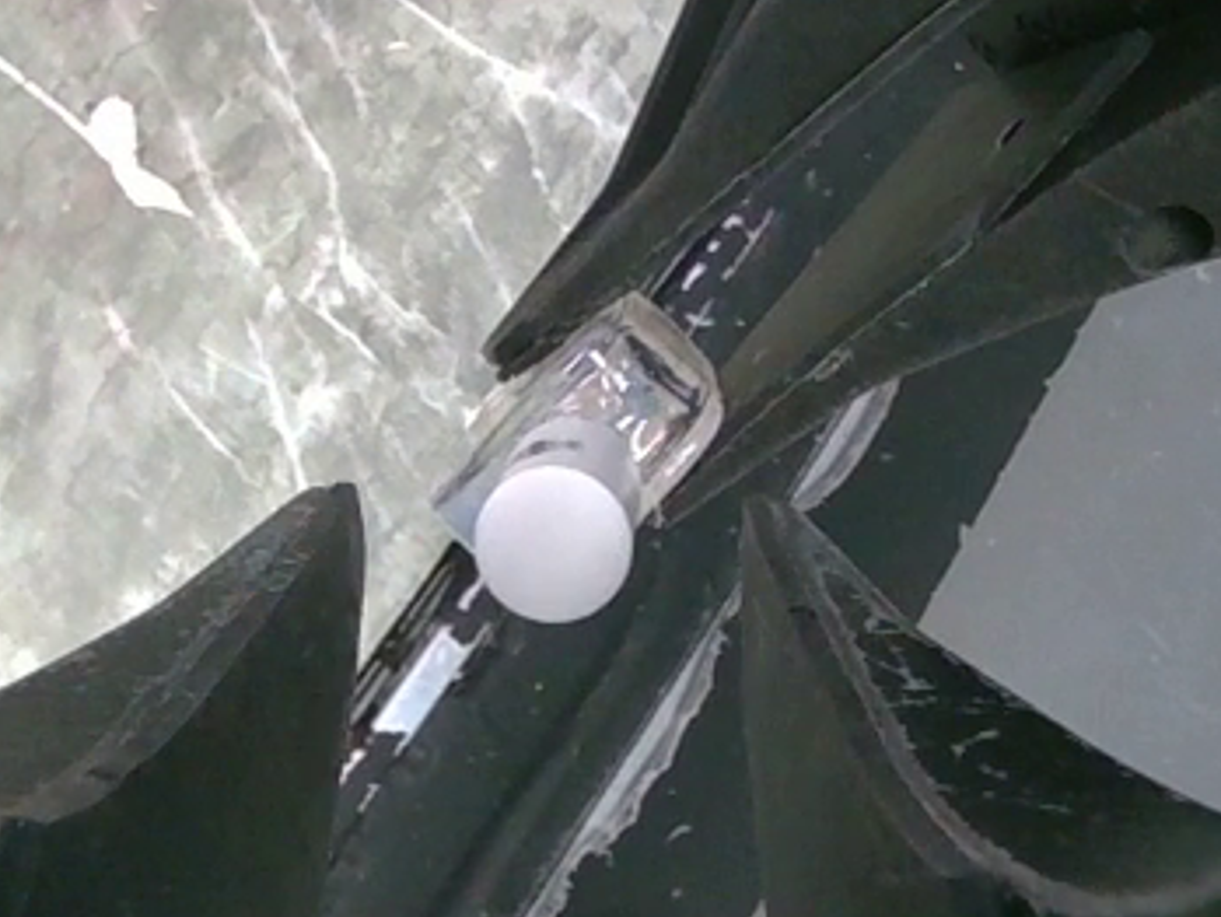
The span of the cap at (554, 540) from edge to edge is 15 mm.
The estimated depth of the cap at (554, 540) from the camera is 144 mm.
